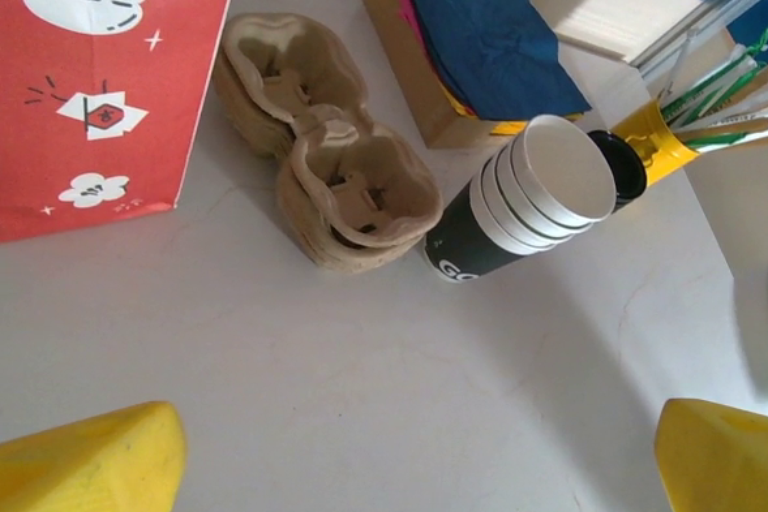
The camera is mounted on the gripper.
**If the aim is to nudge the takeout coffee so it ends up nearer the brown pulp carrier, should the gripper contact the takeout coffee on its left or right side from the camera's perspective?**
Right

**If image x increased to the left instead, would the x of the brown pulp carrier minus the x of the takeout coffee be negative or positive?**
Positive

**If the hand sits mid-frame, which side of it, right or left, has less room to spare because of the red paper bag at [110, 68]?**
Left

